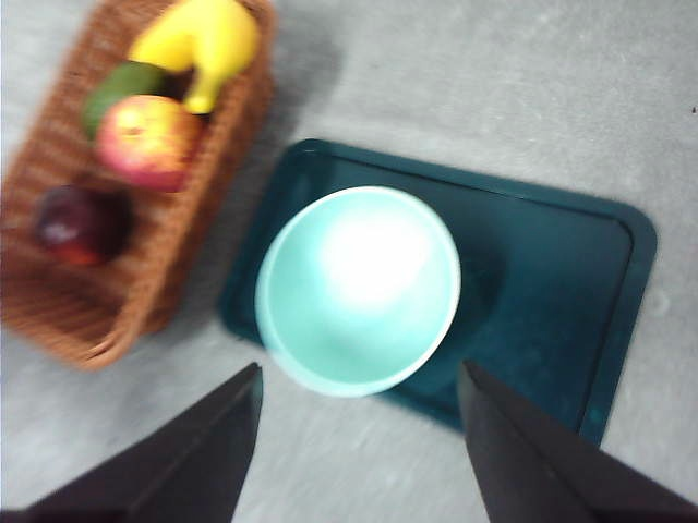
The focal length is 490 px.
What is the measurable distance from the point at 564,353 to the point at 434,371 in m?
0.077

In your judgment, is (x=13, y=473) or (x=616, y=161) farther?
(x=13, y=473)

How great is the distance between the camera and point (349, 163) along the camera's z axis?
1.220ft

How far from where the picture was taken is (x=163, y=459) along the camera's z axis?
0.258 feet

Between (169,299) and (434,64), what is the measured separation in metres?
0.268

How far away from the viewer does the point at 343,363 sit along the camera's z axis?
295 millimetres

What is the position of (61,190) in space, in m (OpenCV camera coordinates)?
(-0.219, -0.052, 0.366)

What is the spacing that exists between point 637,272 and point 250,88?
0.281m

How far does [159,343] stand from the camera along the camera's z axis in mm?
383

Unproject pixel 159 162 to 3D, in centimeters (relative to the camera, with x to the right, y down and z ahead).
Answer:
(-14.1, -6.9, 35.1)

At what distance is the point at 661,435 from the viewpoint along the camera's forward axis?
268 mm

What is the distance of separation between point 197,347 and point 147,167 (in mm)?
137

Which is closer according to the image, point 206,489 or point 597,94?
point 206,489

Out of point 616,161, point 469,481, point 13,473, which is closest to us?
point 469,481

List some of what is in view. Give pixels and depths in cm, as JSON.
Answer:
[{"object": "wicker basket", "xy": [165, 274], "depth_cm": 32.9}, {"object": "banana", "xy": [202, 45], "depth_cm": 31.9}, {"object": "apple", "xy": [147, 143], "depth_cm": 34.7}, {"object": "green fruit", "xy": [123, 86], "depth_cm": 37.8}]

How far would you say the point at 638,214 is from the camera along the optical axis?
0.294 m

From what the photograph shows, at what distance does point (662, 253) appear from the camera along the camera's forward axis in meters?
0.292

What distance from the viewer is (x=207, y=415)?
0.093 m
